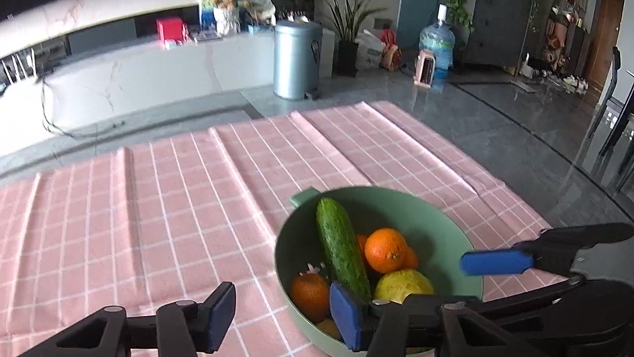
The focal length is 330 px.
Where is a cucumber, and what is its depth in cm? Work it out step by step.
Location: (340, 245)
Edges: (326, 256), (358, 245)
Span in the image = √((358 - 326)² + (256 - 245)²) = 34 px
Physical span ≈ 3.3 cm
Distance from the camera = focal length × physical span / span in the image = 330 × 3.3 / 34 = 32.0 cm
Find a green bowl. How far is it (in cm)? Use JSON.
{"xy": [438, 243], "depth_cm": 32.7}
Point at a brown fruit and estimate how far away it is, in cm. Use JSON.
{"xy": [308, 289], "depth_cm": 28.6}
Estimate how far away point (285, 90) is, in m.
1.660
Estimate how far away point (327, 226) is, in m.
0.314
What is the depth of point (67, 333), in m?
0.074
